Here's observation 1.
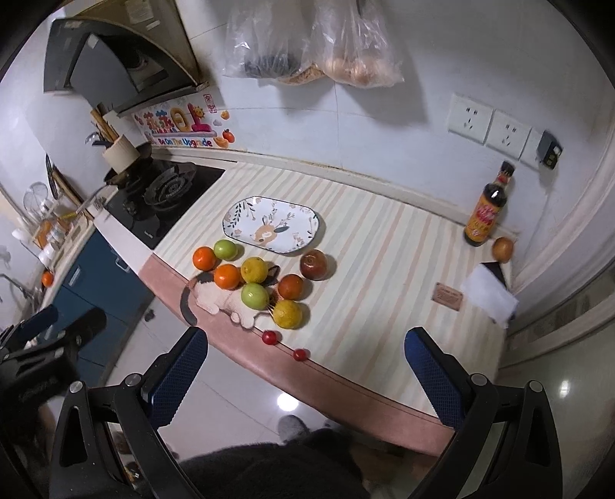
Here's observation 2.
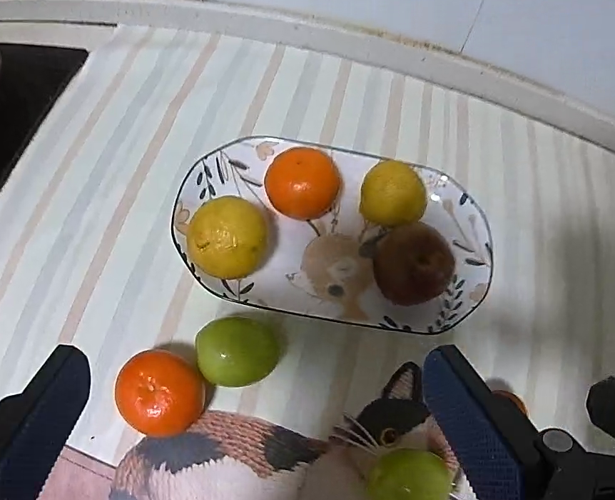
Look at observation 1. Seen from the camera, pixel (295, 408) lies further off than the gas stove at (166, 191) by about 23.6 centimeters.
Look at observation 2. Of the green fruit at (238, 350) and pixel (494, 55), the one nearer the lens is the green fruit at (238, 350).
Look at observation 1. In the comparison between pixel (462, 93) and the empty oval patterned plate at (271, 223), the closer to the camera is pixel (462, 93).
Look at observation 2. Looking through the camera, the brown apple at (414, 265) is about 31.6 centimeters away.
